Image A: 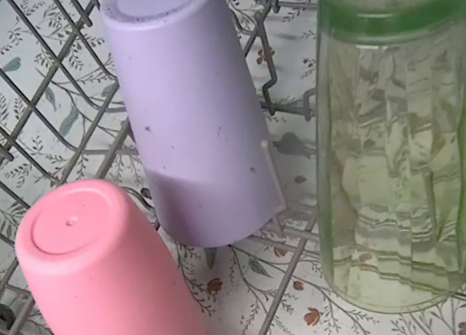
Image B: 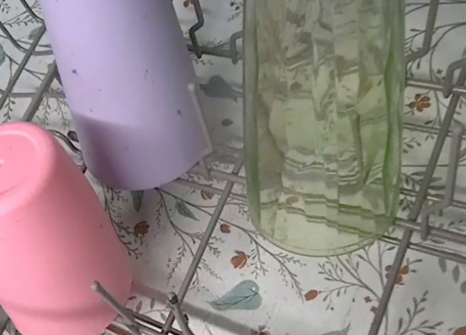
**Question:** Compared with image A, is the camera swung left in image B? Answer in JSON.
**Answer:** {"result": "no"}

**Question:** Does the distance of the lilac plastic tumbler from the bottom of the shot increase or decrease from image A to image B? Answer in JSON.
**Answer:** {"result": "increase"}

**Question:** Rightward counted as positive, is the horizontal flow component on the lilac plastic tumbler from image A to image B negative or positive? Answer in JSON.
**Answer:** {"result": "negative"}

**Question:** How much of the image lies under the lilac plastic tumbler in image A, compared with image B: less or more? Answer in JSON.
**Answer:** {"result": "less"}

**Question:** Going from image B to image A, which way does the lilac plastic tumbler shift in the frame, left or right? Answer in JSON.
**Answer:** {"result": "right"}

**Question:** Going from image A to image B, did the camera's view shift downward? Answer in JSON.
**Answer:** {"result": "yes"}

